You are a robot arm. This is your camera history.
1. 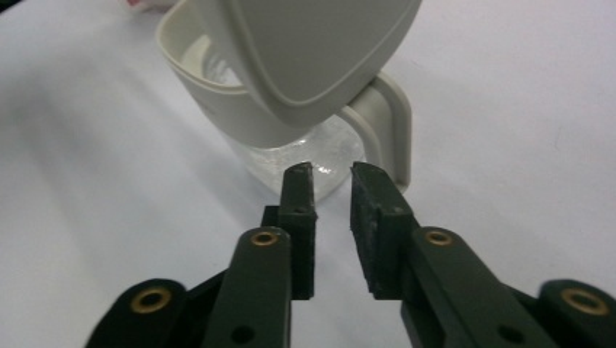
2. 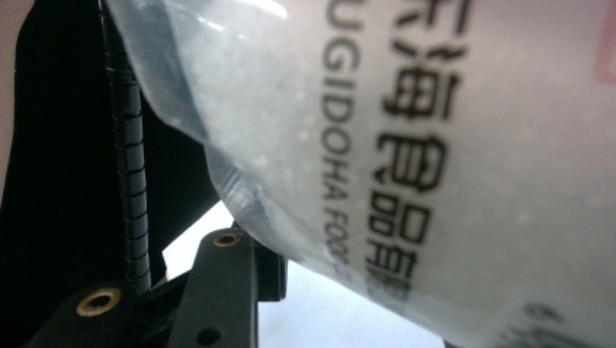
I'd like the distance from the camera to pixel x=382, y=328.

22.3 centimetres

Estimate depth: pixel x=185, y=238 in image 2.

41.0 centimetres

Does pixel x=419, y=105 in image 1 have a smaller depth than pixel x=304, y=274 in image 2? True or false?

true

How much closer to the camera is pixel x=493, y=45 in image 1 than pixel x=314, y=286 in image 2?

4.8 centimetres

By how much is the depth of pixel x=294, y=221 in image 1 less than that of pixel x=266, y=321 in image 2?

19.7 centimetres

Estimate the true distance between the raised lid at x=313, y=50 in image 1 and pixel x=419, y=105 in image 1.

15.3 centimetres

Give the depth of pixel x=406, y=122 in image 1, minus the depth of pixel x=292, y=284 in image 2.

-16.5 centimetres

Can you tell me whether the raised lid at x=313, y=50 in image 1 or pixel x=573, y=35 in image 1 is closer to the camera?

the raised lid at x=313, y=50 in image 1

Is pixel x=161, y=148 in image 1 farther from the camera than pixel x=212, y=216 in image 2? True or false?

false

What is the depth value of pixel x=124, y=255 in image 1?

20.6 centimetres

